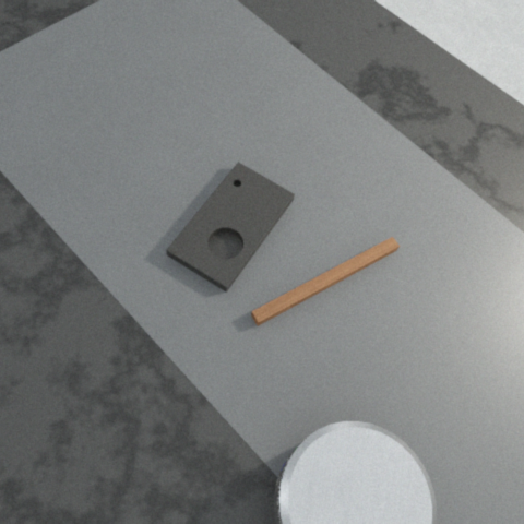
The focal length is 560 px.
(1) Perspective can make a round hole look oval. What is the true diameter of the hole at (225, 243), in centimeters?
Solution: Approximately 2.5 cm.
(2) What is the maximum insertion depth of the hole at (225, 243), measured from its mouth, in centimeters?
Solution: Approximately 0.7 cm.
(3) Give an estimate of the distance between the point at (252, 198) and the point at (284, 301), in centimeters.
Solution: Approximately 8.2 cm.
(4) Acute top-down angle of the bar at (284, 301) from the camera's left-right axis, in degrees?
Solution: Approximately 31 deg.
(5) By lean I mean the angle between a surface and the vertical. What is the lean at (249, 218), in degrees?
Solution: Approximately 90 deg.
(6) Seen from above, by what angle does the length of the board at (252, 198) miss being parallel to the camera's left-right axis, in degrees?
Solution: Approximately 58 deg.
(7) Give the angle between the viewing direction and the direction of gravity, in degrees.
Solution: Approximately 27 deg.
